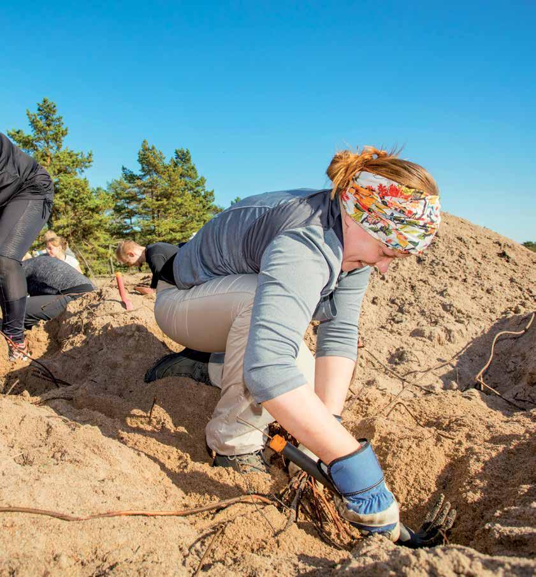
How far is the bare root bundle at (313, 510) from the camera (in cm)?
166.5
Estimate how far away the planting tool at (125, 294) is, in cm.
429.7
